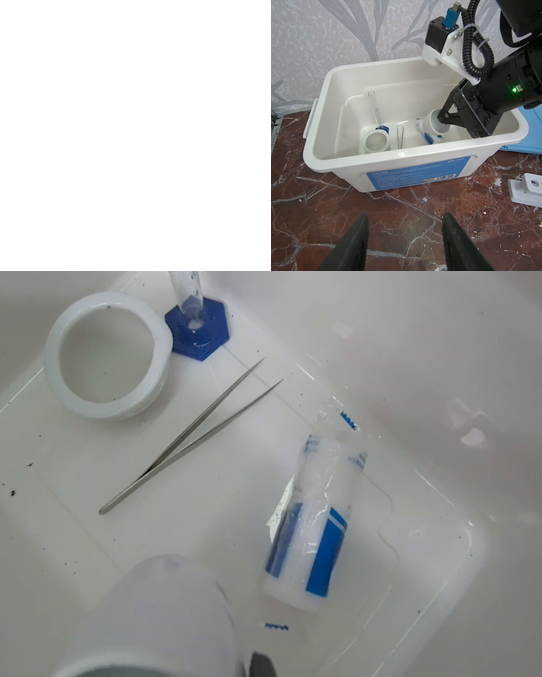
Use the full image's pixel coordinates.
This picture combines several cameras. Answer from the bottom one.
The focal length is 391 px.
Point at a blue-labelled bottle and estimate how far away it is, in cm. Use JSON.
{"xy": [314, 527], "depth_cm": 19.5}
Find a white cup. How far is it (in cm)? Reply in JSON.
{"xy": [104, 356], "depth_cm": 22.8}
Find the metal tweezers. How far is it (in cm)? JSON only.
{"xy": [154, 468], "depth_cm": 23.4}
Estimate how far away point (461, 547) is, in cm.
21.7
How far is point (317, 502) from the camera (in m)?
0.20
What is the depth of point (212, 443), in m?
0.24
